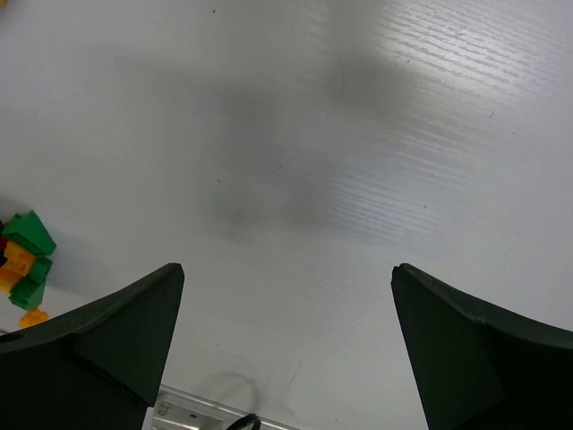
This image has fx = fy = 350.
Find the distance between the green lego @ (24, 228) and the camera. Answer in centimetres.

26cm

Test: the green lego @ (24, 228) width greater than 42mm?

no

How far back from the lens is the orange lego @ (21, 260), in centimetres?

27cm

